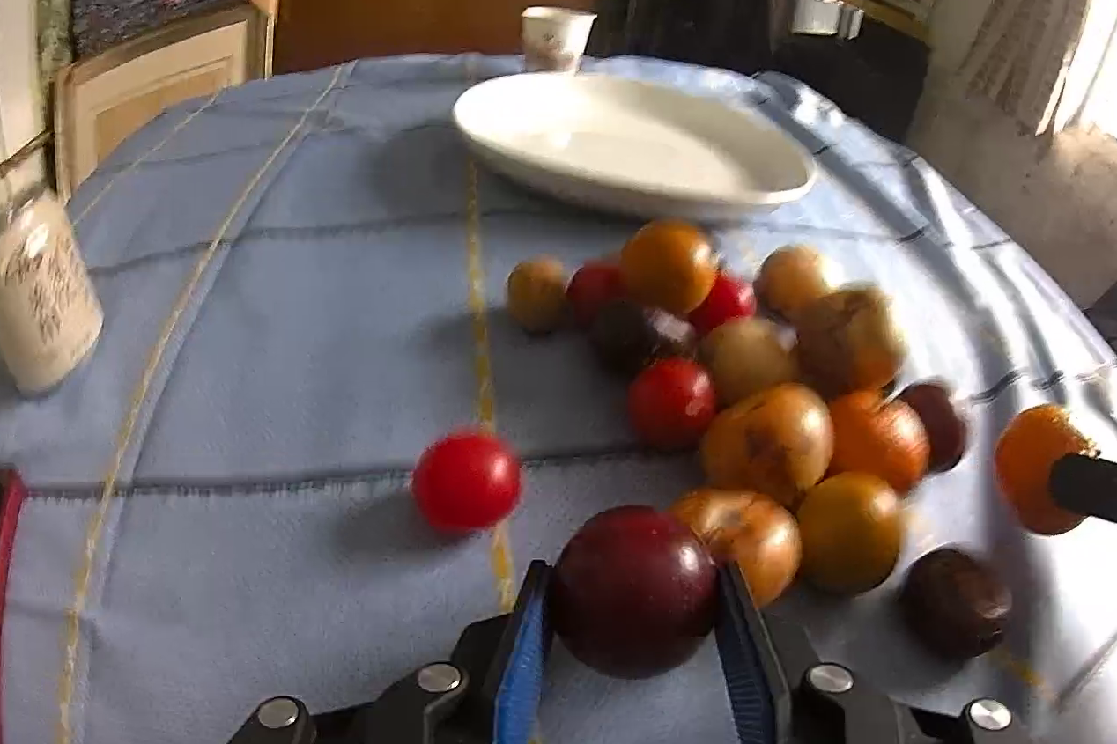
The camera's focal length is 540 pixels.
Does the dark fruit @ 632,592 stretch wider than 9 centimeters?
Nope.
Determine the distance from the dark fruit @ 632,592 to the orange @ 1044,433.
14.8 centimeters.
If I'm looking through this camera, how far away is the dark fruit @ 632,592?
10.9 centimeters.
